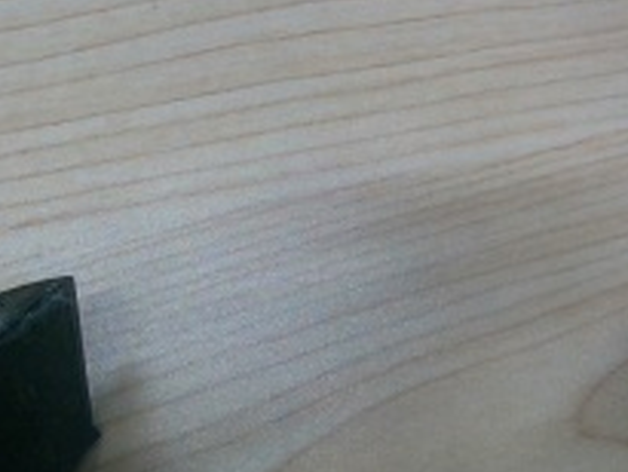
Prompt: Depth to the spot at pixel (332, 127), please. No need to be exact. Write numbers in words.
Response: twelve centimetres

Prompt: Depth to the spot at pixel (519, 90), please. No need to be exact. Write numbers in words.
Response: twelve centimetres

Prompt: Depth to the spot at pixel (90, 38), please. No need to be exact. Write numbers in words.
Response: thirteen centimetres

